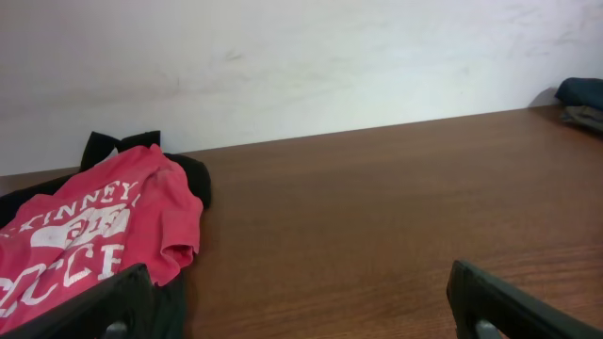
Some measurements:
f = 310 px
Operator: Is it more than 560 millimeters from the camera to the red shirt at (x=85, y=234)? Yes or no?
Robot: No.
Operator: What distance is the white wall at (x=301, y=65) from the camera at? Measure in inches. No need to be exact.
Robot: 22 inches.
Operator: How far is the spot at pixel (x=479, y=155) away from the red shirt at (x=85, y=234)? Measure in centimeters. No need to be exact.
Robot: 57 centimeters.
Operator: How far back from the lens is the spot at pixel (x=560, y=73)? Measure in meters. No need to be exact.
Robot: 0.64 meters.
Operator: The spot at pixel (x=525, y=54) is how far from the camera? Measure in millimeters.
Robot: 607 millimeters.
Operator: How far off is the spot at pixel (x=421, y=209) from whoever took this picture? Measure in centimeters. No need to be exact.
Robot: 39 centimeters.
